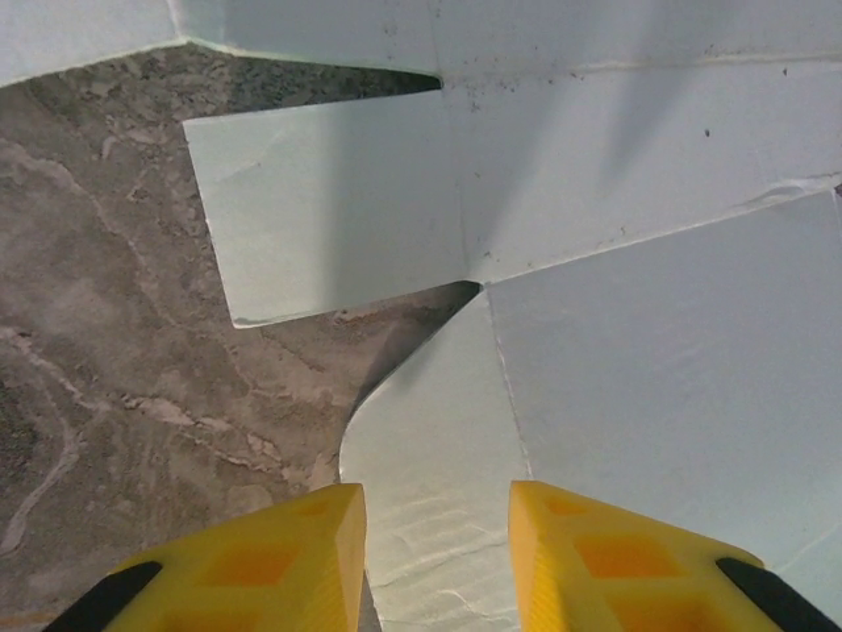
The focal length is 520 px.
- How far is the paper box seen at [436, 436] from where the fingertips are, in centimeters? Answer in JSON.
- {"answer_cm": 2.1}
